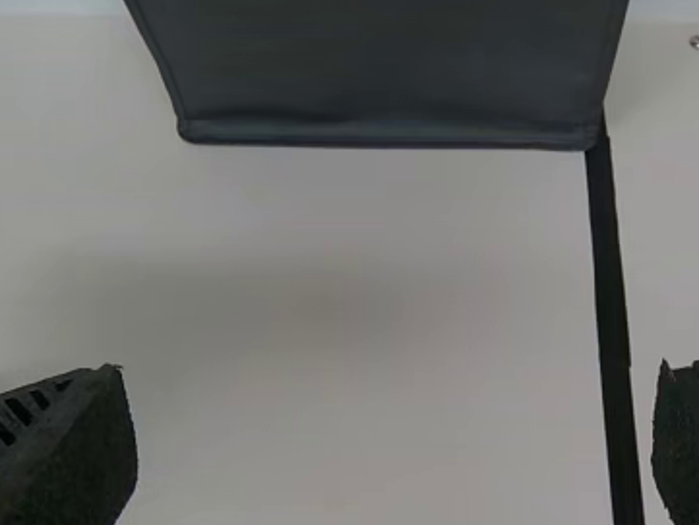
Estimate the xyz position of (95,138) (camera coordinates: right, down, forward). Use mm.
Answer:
(-179, -87, 579)

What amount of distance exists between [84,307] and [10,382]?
0.06 meters

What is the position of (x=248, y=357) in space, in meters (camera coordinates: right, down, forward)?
(-0.061, 0.059, 0.479)

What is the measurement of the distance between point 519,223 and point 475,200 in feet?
0.12

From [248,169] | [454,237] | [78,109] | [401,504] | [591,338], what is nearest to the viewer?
[401,504]

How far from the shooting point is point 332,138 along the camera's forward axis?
0.55 m

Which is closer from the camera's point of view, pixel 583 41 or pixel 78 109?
pixel 583 41

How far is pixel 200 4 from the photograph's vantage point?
47.1 centimetres

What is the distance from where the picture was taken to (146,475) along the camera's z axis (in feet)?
1.47

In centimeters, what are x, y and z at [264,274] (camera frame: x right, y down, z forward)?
(-5.4, 0.8, 50.8)

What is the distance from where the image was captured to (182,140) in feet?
1.87

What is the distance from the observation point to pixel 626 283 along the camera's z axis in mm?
478

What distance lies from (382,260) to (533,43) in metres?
0.17

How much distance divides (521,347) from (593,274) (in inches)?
2.85

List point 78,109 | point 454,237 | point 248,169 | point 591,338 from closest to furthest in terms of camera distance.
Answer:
1. point 591,338
2. point 454,237
3. point 248,169
4. point 78,109

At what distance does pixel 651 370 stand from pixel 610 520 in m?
0.10

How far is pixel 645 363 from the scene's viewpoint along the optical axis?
1.471ft

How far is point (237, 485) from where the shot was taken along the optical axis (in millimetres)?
439

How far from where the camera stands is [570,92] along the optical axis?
0.50 metres

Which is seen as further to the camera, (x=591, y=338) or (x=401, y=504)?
(x=591, y=338)

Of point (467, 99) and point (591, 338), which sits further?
point (467, 99)

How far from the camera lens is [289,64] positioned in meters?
0.50

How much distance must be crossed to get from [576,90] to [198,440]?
1.069 ft
